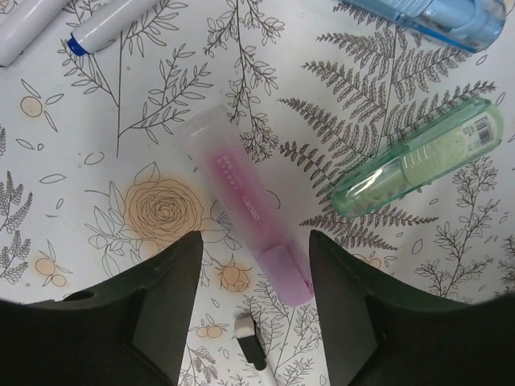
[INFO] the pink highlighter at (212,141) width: 0.023 m
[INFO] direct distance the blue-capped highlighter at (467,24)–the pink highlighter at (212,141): 0.117 m
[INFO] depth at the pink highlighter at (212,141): 0.146 m
